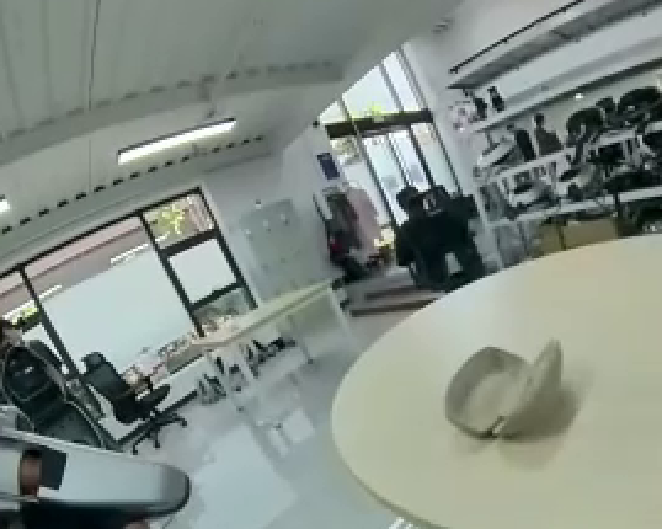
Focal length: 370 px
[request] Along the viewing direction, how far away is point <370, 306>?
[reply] 480 centimetres.
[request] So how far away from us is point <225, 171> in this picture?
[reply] 530 centimetres.
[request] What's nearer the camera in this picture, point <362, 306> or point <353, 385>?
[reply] Point <353, 385>.
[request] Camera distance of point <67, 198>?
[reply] 407 centimetres.
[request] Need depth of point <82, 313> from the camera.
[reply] 428 centimetres.
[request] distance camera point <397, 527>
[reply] 115 centimetres.
